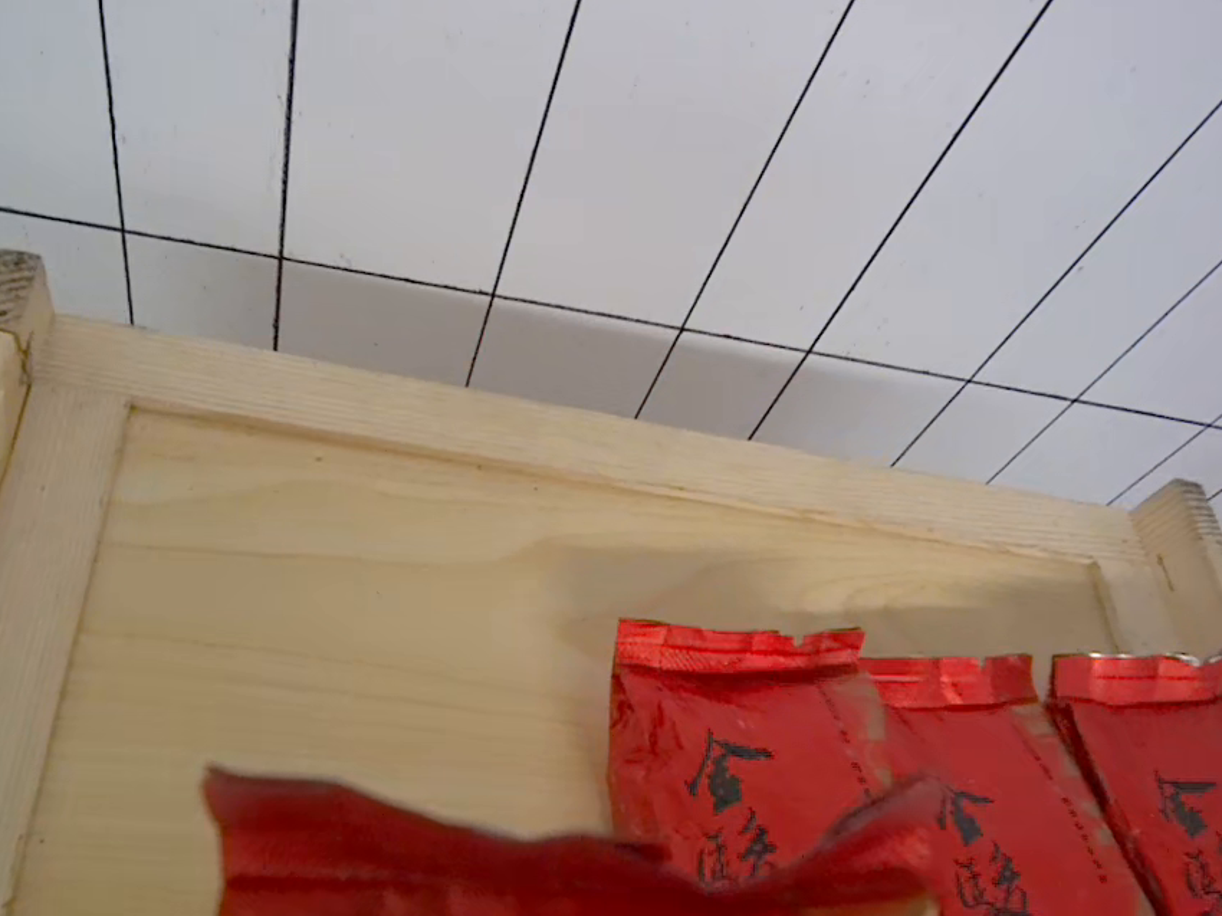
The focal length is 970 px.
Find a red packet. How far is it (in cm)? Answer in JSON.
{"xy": [745, 718], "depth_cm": 18.7}
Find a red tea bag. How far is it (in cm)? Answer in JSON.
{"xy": [1215, 808], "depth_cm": 20.8}
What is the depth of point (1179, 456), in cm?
48.1
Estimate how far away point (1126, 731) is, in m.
0.22
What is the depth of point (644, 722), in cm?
18.6
